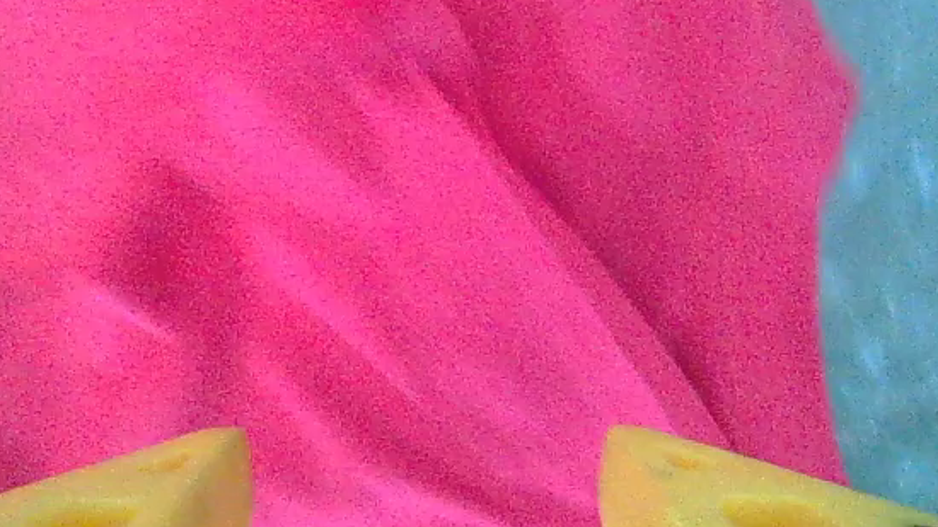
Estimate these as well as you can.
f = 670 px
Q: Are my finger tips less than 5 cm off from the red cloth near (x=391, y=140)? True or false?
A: False
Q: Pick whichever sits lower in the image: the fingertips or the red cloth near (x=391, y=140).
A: The fingertips
